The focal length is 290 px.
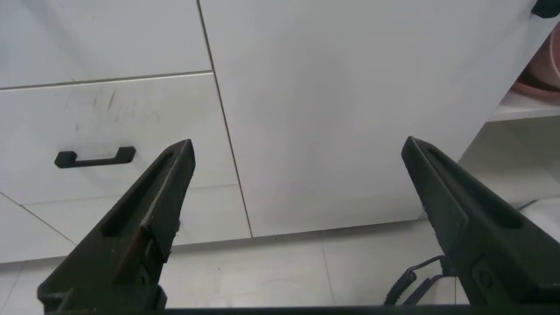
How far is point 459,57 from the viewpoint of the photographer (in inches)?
13.75

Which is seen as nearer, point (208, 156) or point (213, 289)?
point (208, 156)

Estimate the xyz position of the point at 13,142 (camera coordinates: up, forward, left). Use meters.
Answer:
(0.027, 0.373, 0.346)

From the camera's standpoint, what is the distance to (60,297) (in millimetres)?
64

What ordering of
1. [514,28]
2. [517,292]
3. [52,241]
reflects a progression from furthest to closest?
[52,241] → [514,28] → [517,292]

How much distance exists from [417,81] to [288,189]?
27.4 cm

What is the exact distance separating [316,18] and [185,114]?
194mm

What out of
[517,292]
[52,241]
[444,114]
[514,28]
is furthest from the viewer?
[52,241]

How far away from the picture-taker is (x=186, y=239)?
2.067ft

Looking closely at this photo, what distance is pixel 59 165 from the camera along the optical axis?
38.6 cm

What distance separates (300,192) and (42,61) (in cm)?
41.3

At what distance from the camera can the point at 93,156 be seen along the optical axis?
0.405 m

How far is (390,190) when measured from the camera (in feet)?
1.892

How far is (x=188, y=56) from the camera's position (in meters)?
0.305

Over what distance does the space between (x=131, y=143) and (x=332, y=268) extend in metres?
0.560

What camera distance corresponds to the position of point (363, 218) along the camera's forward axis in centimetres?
66.0

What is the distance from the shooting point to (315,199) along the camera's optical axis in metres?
0.566

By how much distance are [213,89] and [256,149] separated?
121mm

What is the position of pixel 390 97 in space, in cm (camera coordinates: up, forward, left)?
(8.8, 38.6, -15.5)

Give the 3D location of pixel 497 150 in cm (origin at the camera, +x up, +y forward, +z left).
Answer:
(3.4, 76.8, -60.6)

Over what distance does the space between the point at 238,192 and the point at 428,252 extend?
0.555 m

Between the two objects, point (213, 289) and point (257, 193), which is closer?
point (257, 193)

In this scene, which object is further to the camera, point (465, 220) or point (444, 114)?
point (444, 114)
